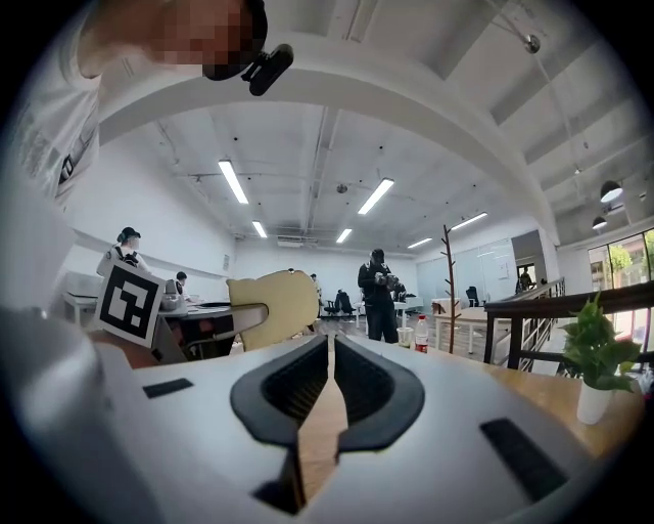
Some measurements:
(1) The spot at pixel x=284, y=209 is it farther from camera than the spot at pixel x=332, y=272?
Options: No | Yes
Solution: No
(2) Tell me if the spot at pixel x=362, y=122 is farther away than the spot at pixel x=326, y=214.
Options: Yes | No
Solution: No
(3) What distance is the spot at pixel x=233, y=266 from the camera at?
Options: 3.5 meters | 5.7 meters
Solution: 5.7 meters
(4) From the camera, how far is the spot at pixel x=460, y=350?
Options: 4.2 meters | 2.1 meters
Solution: 2.1 meters
